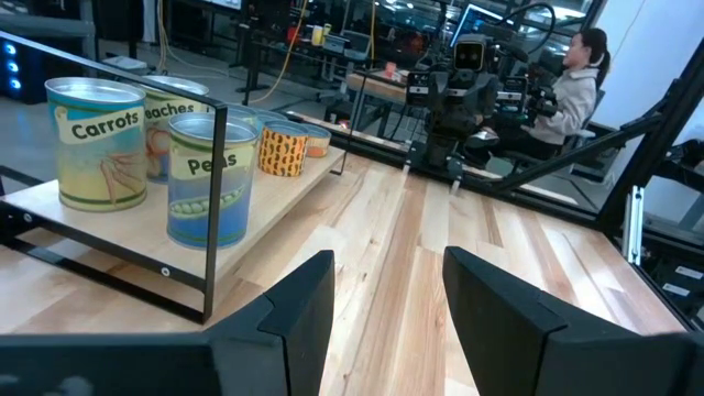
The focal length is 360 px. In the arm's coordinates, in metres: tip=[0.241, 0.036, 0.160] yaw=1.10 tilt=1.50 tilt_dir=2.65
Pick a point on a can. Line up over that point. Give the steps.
Can: at (96, 106)
Spot straight below the gripper: below the picture
Gap right in the picture ≈ -0.210 m
Gap up in the picture ≈ 0.187 m
Picture right, in the arm's axes = (cos(yaw), sin(yaw)) = (cos(1.10), sin(1.10)) = (0.454, 0.891)
Picture up, in the arm's axes = (-sin(yaw), cos(yaw)) = (-0.891, 0.454)
Move = gap right × picture right + gap up × picture up = -0.210 × (0.454, 0.891) + 0.187 × (-0.891, 0.454) = (-0.262, -0.102) m
New position = tip + move = (0.241, 0.036) + (-0.262, -0.102) = (-0.021, -0.066) m
Distance to move = √((-0.262)² + (-0.102)²) = 0.281 m
Already lined up (within 0.02 m)? 0.281 ≥ 0.02, so no
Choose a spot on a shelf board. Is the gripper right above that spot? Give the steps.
Shelf board: at (133, 227)
Spot straight below the gripper: below the picture
Gap right in the picture ≈ -0.175 m
Gap up in the picture ≈ 0.176 m
Picture right, in the arm's axes = (cos(yaw), sin(yaw)) = (cos(1.10), sin(1.10)) = (0.454, 0.891)
Picture up, in the arm's axes = (-sin(yaw), cos(yaw)) = (-0.891, 0.454)
Move = gap right × picture right + gap up × picture up = -0.175 × (0.454, 0.891) + 0.176 × (-0.891, 0.454) = (-0.236, -0.076) m
New position = tip + move = (0.241, 0.036) + (-0.236, -0.076) = (0.005, -0.040) m
Distance to move = √((-0.236)² + (-0.076)²) = 0.248 m
Lined up (within 0.02 m)? 0.248 ≥ 0.02, so no
